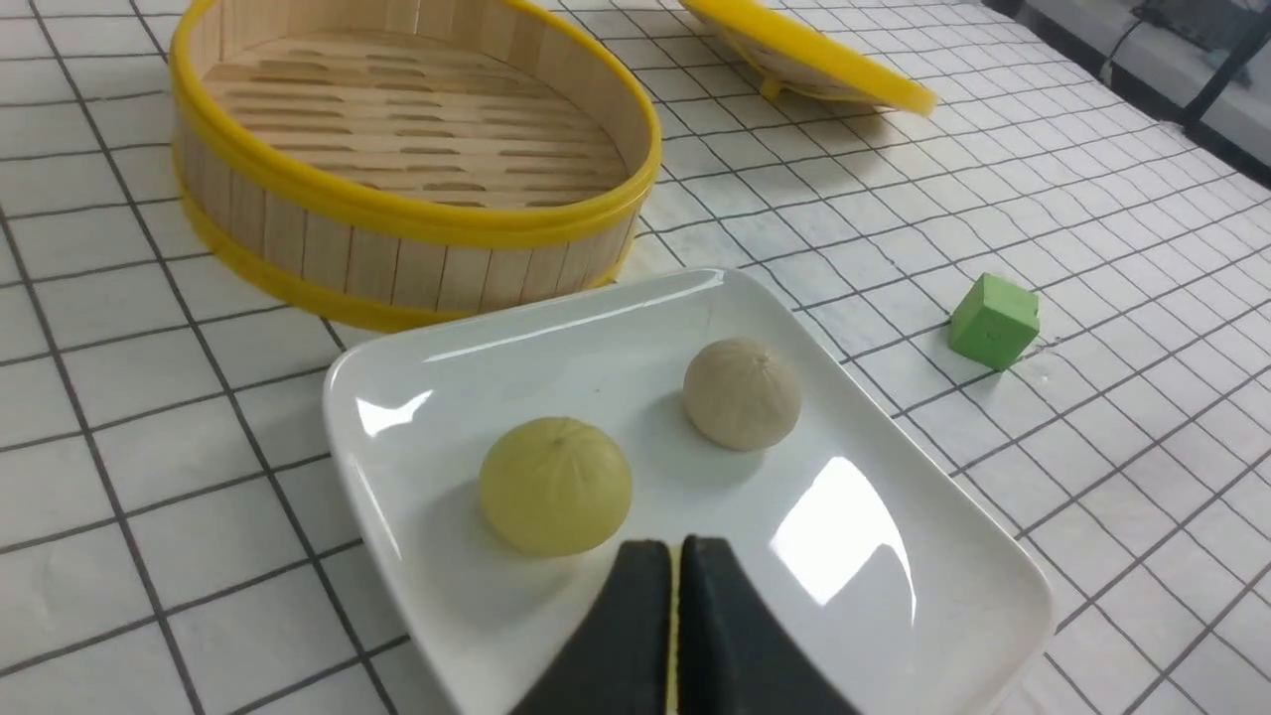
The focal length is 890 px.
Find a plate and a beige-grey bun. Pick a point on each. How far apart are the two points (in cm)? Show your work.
Plate: pixel (446, 396), depth ≈ 36.2 cm
Beige-grey bun: pixel (743, 392), depth ≈ 36.9 cm
Difference across the image ≈ 12.1 cm
Depth difference = 36.9 − 36.2 = 0.7 cm
Straight-line distance = √(difference across the image² + depth difference²) = √(12.1² + 0.7²) = 12.1 cm
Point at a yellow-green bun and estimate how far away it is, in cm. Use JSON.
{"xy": [556, 484], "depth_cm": 30.3}
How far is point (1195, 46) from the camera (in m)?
1.152
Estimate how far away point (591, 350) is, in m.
0.411
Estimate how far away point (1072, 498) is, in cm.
46.5
